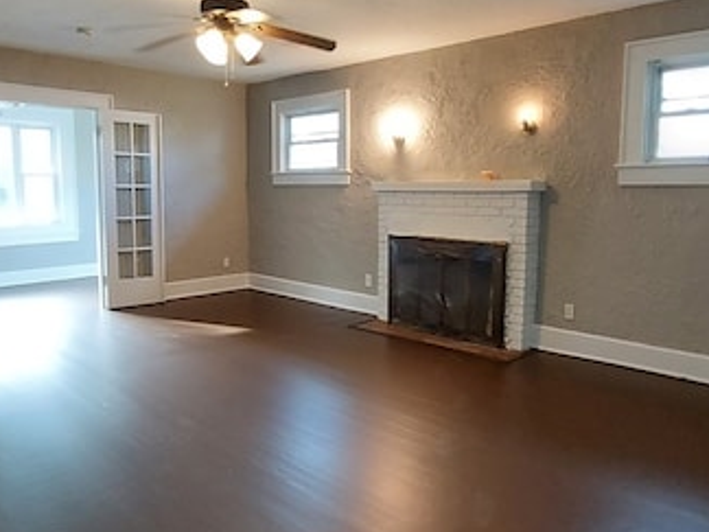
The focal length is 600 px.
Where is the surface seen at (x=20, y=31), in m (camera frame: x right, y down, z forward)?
(-2.64, -1.85, 4.61)

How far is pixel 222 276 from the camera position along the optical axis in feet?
23.4

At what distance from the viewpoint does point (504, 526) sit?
2.37m

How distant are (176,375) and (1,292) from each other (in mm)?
4448

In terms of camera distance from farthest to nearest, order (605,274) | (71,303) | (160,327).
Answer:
1. (71,303)
2. (160,327)
3. (605,274)

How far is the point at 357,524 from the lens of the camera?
2354 millimetres

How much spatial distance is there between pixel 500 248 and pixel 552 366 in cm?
98

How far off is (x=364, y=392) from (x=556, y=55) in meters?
2.87

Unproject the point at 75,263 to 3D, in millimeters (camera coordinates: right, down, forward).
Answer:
(-4028, -39, 8535)

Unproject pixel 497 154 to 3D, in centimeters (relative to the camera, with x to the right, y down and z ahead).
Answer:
(117, -92, 501)

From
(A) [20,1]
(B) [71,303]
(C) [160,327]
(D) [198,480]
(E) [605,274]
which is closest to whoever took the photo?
(D) [198,480]

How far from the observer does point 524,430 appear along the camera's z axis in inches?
129

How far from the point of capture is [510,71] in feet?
15.8

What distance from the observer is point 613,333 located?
4.49 meters

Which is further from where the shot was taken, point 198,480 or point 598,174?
point 598,174

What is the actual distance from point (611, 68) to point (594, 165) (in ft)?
2.21

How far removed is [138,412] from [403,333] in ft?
8.16

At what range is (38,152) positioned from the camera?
27.3 feet

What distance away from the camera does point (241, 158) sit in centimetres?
716

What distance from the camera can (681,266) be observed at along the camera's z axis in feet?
13.5

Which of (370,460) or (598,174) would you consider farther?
(598,174)

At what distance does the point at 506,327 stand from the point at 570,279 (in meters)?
0.61

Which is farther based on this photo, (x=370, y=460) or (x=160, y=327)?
(x=160, y=327)
